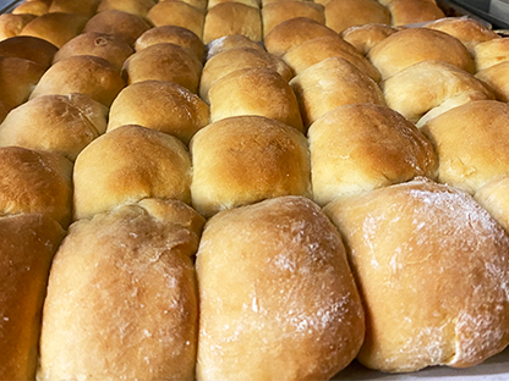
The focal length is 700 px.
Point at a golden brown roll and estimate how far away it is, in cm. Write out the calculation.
Position in the image: (430, 277)
Edge pixels: (376, 192), (483, 358)
Apparent span = √((483 - 376)² + (358 - 192)²) = 197 px
Real span ≈ 6.8 cm
Depth = focal length · real span / apparent span = 700 · 6.8 / 197 = 24.2 cm
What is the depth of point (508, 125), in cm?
30.5
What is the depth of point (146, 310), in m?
0.230
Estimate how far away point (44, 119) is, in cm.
32.8
